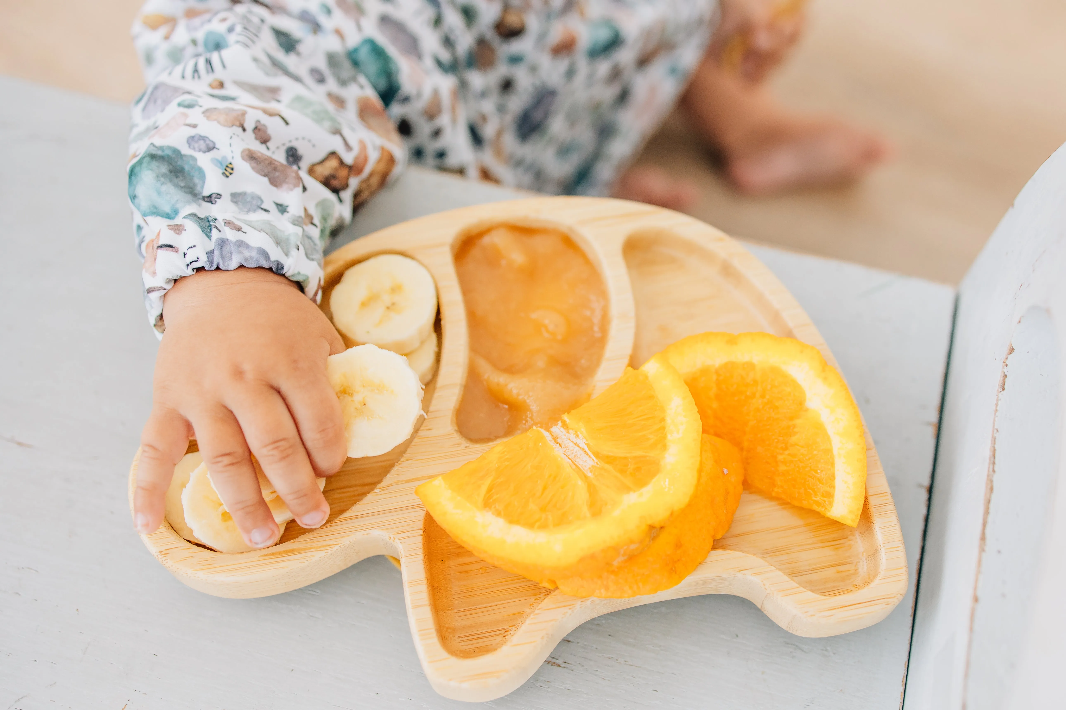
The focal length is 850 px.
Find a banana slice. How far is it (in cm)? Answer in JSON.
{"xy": [220, 517], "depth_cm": 23.8}
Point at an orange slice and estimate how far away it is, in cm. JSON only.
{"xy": [578, 481], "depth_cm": 22.6}
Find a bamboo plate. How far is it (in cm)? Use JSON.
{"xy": [508, 607], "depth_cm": 23.7}
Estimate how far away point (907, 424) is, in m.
0.285
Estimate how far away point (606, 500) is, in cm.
22.1
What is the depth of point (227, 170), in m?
0.264
